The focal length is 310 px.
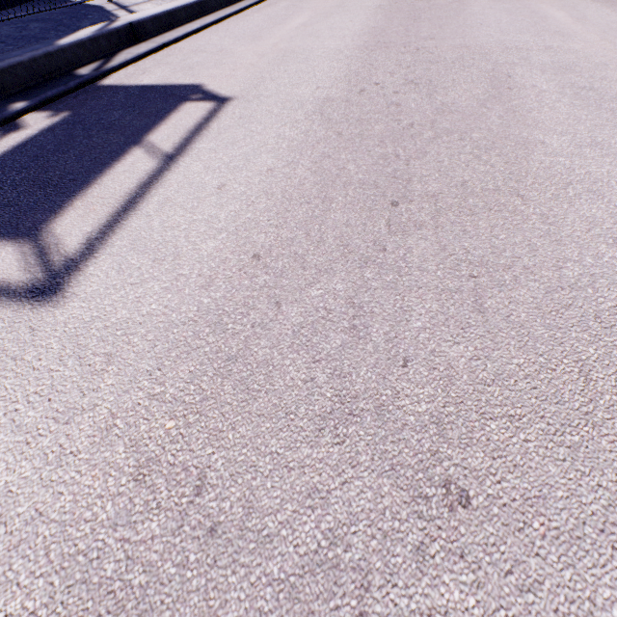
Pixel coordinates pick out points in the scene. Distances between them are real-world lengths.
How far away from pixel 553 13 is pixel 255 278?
6374 mm

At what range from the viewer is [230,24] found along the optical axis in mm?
5160

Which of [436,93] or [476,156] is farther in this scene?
[436,93]

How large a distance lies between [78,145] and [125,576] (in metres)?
2.70

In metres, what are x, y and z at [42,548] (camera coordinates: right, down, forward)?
(-0.63, 0.57, 0.73)

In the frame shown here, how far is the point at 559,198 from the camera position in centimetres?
153

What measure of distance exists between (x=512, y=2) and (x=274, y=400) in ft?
25.2

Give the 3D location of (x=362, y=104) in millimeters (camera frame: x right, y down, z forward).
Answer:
(432, -1645, 2488)

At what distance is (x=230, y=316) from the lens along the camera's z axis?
3.79 feet

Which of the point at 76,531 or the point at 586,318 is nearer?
the point at 76,531

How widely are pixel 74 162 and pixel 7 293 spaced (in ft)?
4.08

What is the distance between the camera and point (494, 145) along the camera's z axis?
1926mm

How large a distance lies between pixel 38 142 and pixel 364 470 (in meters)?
3.16

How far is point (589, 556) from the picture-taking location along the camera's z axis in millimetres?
674

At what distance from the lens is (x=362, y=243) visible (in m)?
1.39

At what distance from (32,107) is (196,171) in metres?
2.21

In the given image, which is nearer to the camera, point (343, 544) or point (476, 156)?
point (343, 544)

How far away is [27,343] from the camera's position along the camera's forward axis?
1123 mm

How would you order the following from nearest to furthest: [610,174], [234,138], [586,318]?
[586,318]
[610,174]
[234,138]

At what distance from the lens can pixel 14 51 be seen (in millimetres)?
3125

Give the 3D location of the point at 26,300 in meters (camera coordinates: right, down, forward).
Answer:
(-1.16, -0.03, 1.26)

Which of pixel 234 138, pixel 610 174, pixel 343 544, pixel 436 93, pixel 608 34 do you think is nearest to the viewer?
pixel 343 544

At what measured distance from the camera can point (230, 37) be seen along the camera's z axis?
177 inches
